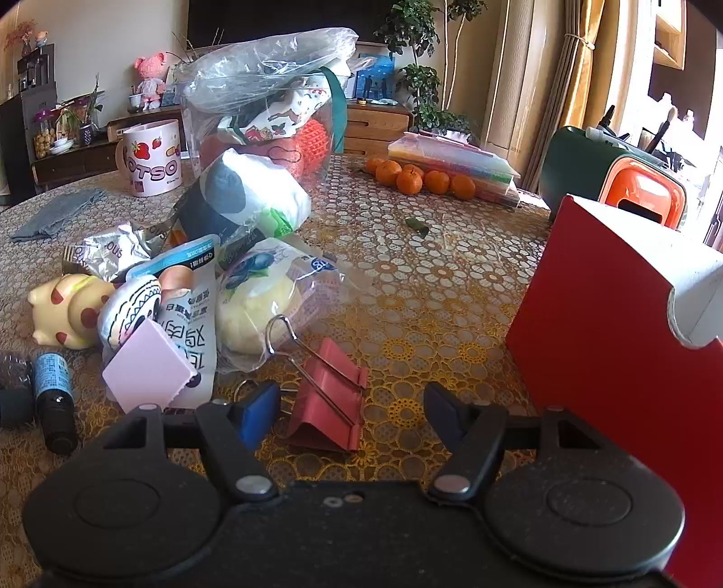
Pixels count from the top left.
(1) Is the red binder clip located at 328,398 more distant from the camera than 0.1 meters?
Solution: Yep
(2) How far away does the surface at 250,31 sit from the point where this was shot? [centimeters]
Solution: 128.5 centimeters
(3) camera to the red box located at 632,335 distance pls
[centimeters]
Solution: 10.5 centimeters
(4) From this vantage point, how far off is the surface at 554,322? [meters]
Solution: 0.162 meters
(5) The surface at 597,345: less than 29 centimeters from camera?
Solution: Yep
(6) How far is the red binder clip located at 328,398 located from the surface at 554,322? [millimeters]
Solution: 127 millimeters
